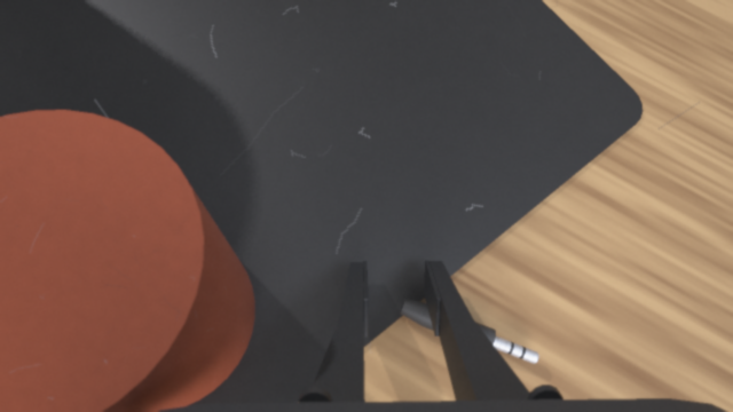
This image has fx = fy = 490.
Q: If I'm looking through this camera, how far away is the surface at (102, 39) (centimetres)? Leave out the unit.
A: 16.5
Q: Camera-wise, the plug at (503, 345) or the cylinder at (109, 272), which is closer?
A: cylinder
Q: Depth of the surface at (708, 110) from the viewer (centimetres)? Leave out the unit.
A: 18.1
